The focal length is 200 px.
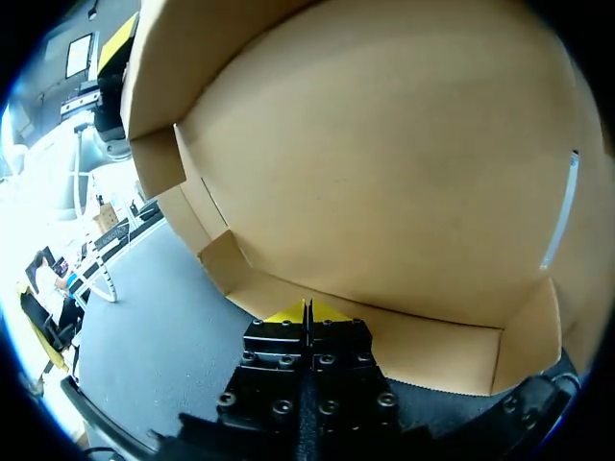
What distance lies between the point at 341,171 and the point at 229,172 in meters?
0.069

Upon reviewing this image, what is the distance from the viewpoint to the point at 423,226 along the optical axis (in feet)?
0.203

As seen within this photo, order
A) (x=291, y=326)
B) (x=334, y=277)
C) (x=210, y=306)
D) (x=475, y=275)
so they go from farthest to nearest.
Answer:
(x=210, y=306)
(x=334, y=277)
(x=291, y=326)
(x=475, y=275)

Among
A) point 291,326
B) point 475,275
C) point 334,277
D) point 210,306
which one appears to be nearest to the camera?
point 475,275

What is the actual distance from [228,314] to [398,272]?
0.118 meters

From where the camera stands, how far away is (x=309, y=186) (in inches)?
3.23

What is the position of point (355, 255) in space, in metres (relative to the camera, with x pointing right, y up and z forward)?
(0.020, -0.011, 0.087)

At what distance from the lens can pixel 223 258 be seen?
14.5 centimetres

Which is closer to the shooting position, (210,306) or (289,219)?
(289,219)

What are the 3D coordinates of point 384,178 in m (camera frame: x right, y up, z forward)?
(0.025, 0.017, 0.061)

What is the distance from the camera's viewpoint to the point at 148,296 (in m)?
0.175

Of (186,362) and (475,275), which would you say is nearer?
(475,275)

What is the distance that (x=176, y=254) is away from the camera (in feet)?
0.844

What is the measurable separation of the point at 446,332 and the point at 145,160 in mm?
197

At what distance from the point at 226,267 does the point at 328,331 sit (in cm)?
10.3

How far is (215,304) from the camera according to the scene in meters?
0.142

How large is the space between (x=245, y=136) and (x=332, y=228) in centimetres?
5.9

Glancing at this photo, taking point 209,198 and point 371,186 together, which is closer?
point 371,186

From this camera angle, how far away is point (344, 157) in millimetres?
66

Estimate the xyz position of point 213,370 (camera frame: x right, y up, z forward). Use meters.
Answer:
(-0.056, -0.082, 0.088)

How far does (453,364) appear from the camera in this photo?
2.19 inches

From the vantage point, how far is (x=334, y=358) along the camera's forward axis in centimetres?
6.4

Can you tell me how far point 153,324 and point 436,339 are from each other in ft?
0.711
